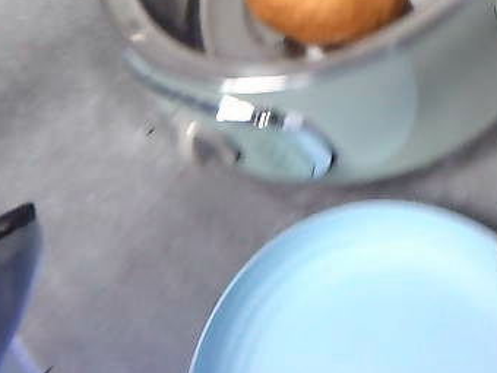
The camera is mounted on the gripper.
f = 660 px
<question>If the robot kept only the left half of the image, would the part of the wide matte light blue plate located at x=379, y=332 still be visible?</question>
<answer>no</answer>
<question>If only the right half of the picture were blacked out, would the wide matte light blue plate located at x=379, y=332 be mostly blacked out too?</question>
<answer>yes</answer>
